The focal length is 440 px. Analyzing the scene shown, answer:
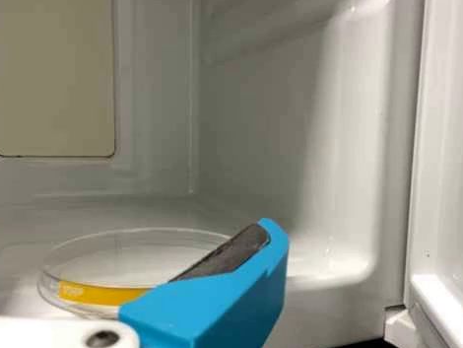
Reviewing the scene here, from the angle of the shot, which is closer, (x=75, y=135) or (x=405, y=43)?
(x=405, y=43)

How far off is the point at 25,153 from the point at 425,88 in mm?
337

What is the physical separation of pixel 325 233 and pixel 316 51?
0.10 metres

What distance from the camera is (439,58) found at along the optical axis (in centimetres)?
16.1

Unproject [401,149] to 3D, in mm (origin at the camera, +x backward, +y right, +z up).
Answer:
(-204, 78, 11)

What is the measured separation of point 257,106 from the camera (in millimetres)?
326

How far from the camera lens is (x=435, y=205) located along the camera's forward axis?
0.17 m

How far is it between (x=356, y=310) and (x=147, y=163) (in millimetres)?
273

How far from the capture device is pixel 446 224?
16.0 centimetres

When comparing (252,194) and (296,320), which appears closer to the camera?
(296,320)

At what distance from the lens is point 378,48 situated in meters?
0.20

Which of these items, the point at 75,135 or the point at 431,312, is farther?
the point at 75,135

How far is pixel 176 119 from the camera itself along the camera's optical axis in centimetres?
43.2

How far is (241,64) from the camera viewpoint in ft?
1.15

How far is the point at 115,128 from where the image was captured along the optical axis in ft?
1.36

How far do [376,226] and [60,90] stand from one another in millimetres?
302

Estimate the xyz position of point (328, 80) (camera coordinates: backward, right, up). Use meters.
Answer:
(-0.240, 0.052, 0.050)

